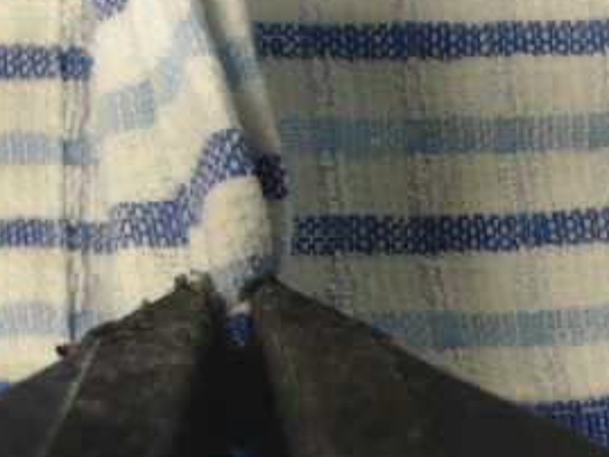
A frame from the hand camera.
what depth is the surface at (601, 365) at
(in inches) -> 7.6
what depth is the surface at (442, 41) at
(in inches) -> 7.8
Let me know the depth of the surface at (401, 204). (in inches) -> 7.7
Looking at this photo, what's the depth of the surface at (592, 358) in inches? -> 7.6
Give me the direct distance from the surface at (558, 111) to the surface at (592, 218). (in inches) -> 0.6
